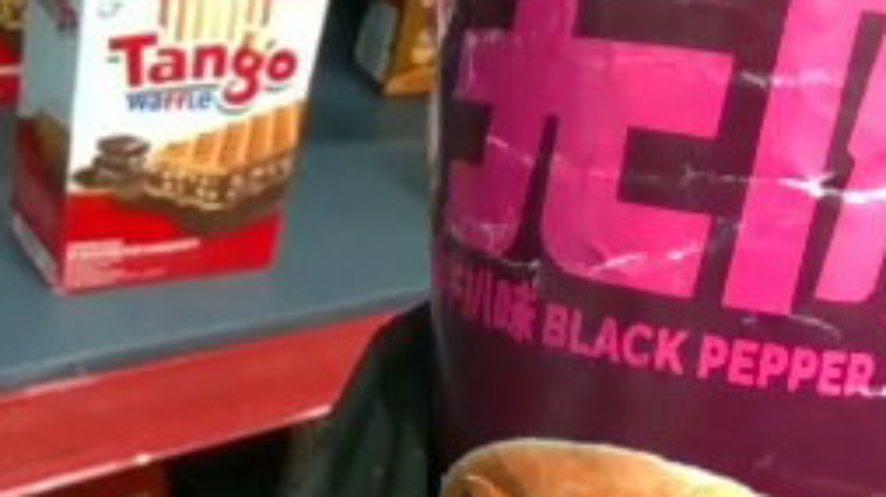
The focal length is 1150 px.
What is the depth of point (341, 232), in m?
0.564
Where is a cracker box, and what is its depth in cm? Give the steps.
Location: (176, 12)
Opposite edges: (23, 97), (302, 125)
Size in the image = √((302 - 23)² + (125 - 97)²) = 280 px
Real size ≈ 10.4 cm
Depth = focal length × real size / size in the image = 1150 × 10.4 / 280 = 42.7 cm
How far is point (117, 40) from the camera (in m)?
0.404
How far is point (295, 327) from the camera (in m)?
0.503
